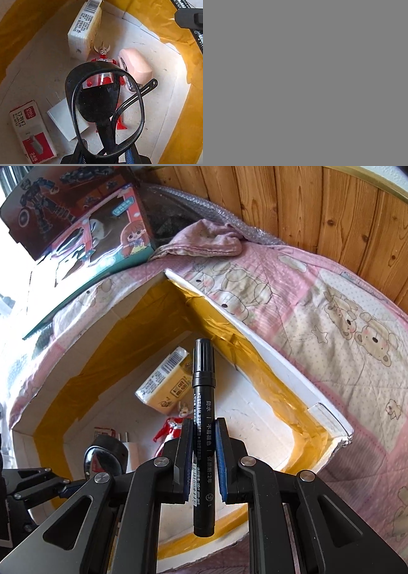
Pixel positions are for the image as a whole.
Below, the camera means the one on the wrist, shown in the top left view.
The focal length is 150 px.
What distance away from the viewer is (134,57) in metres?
0.18

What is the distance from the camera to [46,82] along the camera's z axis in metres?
0.19

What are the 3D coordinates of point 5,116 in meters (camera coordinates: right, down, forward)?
(-0.124, 0.041, 0.162)

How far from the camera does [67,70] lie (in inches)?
7.70

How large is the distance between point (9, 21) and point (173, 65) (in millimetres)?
245

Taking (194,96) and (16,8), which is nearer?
(16,8)

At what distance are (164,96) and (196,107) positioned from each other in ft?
0.22

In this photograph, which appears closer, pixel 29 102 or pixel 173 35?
pixel 29 102

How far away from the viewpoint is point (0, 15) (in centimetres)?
10.7

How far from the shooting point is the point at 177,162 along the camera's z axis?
126 millimetres

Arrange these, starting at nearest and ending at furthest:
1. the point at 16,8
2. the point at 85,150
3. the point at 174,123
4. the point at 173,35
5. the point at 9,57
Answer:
the point at 85,150, the point at 16,8, the point at 9,57, the point at 174,123, the point at 173,35

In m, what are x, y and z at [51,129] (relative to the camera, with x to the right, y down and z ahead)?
(-0.061, 0.056, 0.169)

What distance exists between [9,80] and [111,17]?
18.6 cm

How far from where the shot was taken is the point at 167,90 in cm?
21.7

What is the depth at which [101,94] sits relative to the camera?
10.7cm

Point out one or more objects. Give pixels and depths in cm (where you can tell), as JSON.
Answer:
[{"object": "tissue pack", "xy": [84, 28], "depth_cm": 16.0}, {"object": "white card", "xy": [67, 120]}, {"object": "pink stapler", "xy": [137, 64], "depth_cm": 17.6}]

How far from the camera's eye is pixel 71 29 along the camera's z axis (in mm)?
157

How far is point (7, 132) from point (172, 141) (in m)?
0.21
